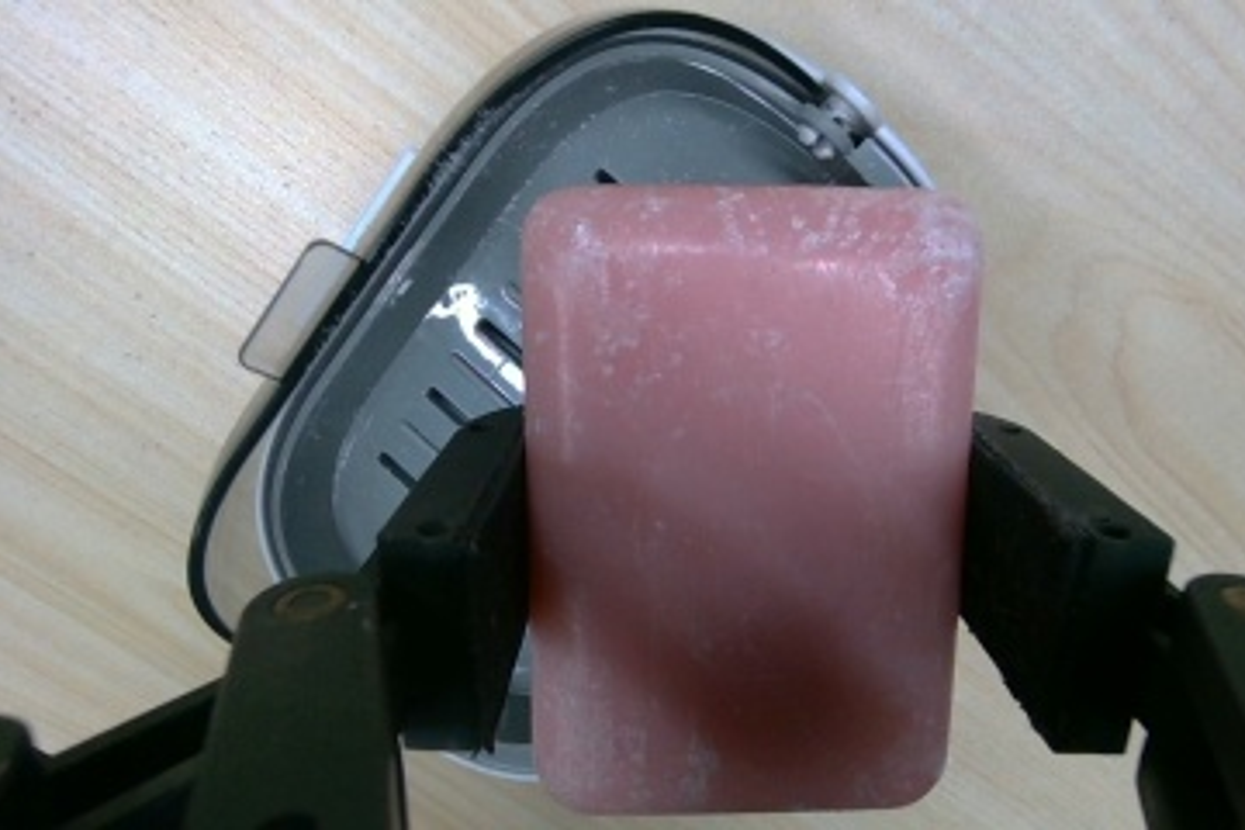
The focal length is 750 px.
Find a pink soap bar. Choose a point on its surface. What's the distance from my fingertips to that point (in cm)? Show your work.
Where the fingertips would meet: pixel (732, 458), depth ≈ 11.2 cm
Pink soap bar: pixel (748, 337), depth ≈ 7.9 cm
Forward = object depth - fingertip depth = 7.9 - 11.2 = -3.3 cm
Right of the fingertips ≈ -0.1 cm
Down from the fingertips ≈ -1.5 cm
Total distance = √(forward² + right² + down²) = √((-3.3)² + (-0.1)² + (-1.5)²) = 3.6 cm
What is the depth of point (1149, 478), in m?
0.17
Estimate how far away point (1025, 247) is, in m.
0.15
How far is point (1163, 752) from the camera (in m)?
0.07
